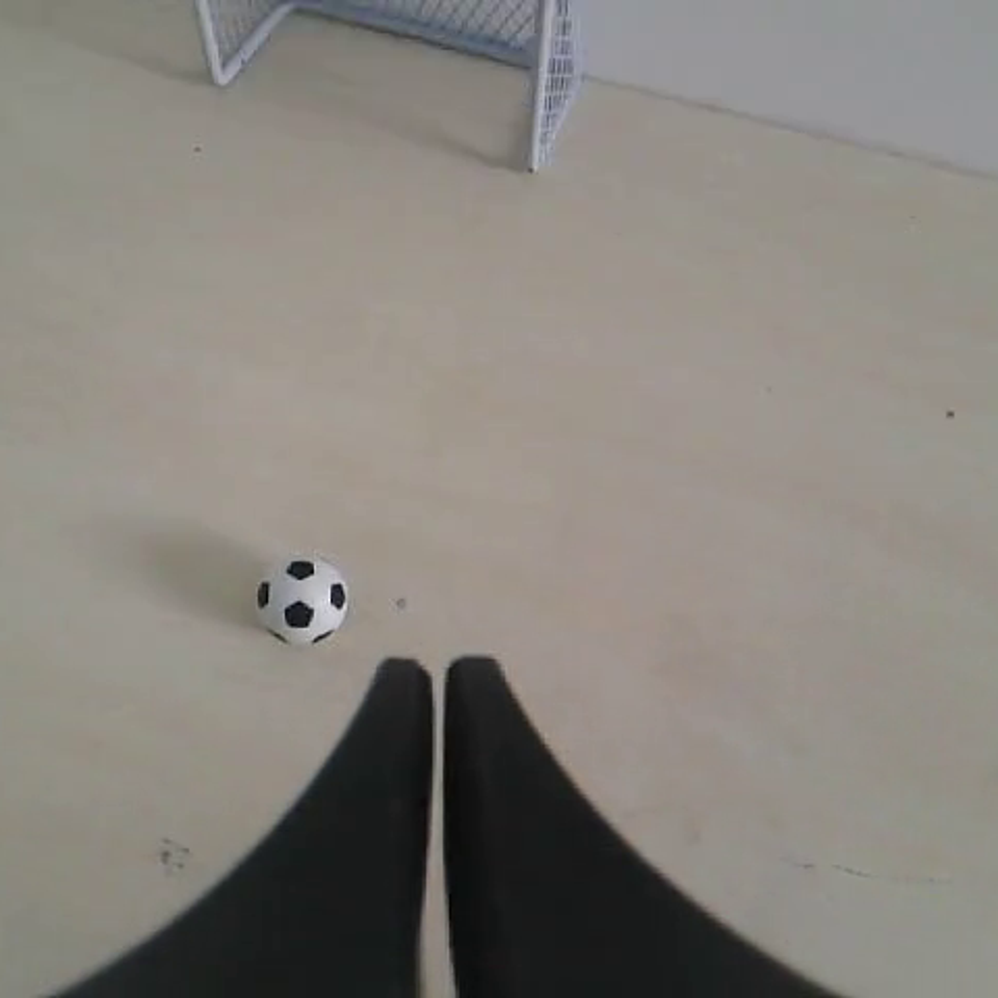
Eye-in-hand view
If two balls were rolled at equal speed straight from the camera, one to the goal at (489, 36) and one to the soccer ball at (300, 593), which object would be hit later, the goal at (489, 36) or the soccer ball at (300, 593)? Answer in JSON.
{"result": "the goal"}

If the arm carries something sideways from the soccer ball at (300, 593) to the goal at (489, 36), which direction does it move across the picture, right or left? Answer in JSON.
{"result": "right"}

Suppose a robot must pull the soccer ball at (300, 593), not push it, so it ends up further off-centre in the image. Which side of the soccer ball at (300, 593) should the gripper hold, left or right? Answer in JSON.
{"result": "left"}

